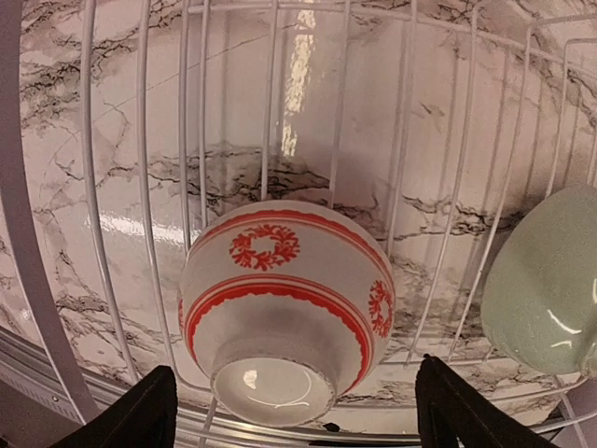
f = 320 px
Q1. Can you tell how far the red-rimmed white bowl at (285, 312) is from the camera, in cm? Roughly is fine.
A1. Around 11 cm.

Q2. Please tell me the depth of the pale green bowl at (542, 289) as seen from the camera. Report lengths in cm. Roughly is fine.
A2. Around 12 cm.

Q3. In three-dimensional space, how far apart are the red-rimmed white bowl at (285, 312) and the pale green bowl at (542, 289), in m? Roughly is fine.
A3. Around 0.13 m.

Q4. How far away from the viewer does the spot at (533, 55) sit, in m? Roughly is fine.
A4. Around 0.13 m.

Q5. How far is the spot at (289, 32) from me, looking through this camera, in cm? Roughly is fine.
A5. Around 14 cm.

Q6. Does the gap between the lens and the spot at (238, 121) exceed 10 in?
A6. No.

